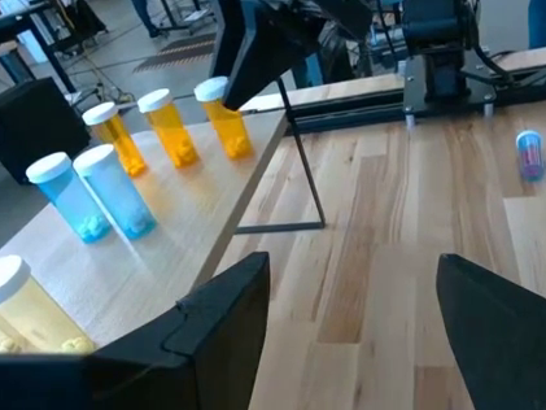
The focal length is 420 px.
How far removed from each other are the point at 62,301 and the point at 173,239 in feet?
0.242

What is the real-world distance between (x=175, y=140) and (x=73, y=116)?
3411 mm

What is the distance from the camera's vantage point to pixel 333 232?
46.4 cm

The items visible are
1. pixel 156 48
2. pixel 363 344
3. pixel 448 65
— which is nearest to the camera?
pixel 363 344

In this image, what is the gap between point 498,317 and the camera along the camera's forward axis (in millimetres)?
73

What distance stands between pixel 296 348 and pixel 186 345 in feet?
1.047

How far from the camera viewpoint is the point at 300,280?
42.4 centimetres

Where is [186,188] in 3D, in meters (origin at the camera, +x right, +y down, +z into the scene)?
(-0.066, -0.013, 0.337)

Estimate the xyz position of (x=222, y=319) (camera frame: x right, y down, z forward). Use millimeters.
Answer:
(-8, 19, 70)

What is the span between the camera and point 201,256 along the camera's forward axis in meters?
0.264

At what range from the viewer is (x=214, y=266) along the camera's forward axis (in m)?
0.267

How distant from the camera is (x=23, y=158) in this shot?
305.5 centimetres

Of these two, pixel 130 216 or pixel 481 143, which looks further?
pixel 481 143

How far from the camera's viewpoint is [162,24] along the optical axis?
5.263 metres

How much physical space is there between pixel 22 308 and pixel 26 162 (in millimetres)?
3277

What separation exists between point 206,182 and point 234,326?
0.269 meters

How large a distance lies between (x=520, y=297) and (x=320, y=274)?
35.2 cm

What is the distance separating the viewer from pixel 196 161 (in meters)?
0.368

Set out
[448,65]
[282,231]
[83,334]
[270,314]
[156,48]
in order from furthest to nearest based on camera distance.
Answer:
[156,48] > [448,65] > [282,231] > [270,314] > [83,334]

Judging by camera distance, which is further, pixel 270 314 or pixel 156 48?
pixel 156 48

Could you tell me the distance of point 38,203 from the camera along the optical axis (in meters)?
2.932

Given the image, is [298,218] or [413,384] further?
[298,218]

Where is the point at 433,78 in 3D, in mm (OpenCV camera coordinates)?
(226, -178, 566)
